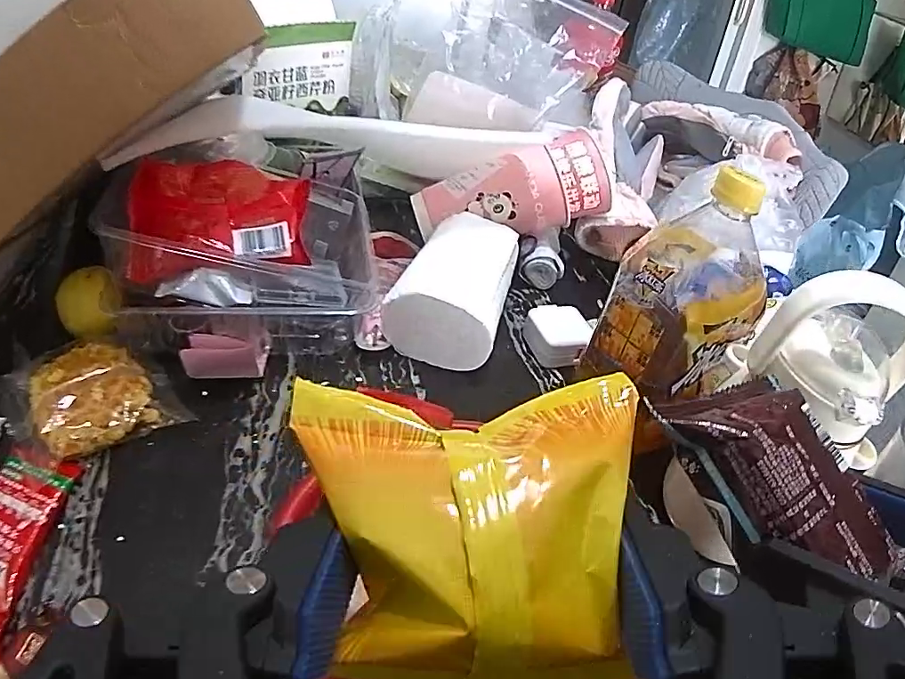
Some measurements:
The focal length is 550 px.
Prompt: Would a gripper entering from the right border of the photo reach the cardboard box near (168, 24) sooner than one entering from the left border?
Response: no

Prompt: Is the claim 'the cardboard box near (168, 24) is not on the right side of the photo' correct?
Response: yes

